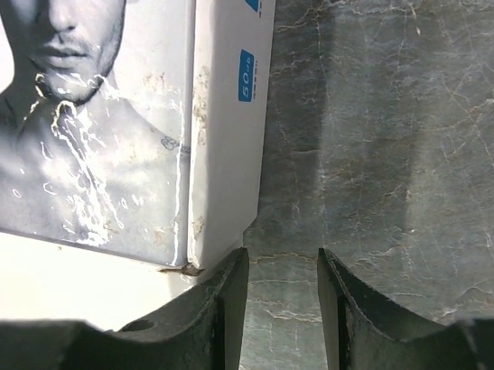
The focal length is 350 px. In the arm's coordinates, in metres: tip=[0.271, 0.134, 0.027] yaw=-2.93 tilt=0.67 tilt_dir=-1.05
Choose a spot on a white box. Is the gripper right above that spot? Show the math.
White box: at (97, 211)
Going straight down, the gripper lands at: (291, 245)
Gap right in the image ≈ -0.048 m
Gap up in the image ≈ 0.029 m
Image right, in the arm's axes = (cos(yaw), sin(yaw)) = (cos(-2.93), sin(-2.93)) = (-0.978, -0.210)
Image up, in the arm's axes = (-sin(yaw), cos(yaw)) = (0.210, -0.978)
Move = gap right · image right + gap up · image up = -0.048 · (-0.978, -0.210) + 0.029 · (0.210, -0.978) = (0.053, -0.018) m
Goal = tip + move = (0.271, 0.134) + (0.053, -0.018) = (0.324, 0.116) m
Length of the move = √(0.053² + (-0.018)²) = 0.056 m
Lined up (within 0.02 m)? 0.056 ≥ 0.02, so no
